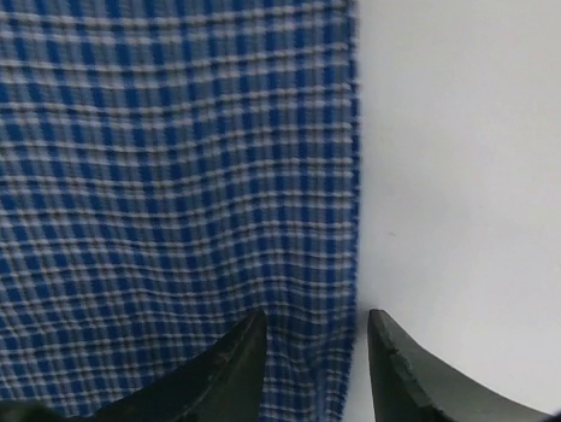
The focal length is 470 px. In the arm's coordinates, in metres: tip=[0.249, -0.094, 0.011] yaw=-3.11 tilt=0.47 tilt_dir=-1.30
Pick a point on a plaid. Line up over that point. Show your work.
Plaid: at (146, 171)
Spot straight below the gripper: (314, 322)
Offset right in the image ≈ -0.044 m
Offset up in the image ≈ 0.048 m
Image right, in the arm's axes = (cos(yaw), sin(yaw)) = (cos(-3.11), sin(-3.11)) = (-1.000, -0.032)
Image up, in the arm's axes = (-sin(yaw), cos(yaw)) = (0.032, -1.000)
Move = offset right * image right + offset up * image up = -0.044 * (-1.000, -0.032) + 0.048 * (0.032, -1.000) = (0.046, -0.047) m
Goal = tip + move = (0.249, -0.094) + (0.046, -0.047) = (0.295, -0.141) m
Length of the move = sqrt(0.046^2 + (-0.047)^2) = 0.066 m
Lined up to begin with (within 0.02 m)? 0.066 >= 0.02, so no
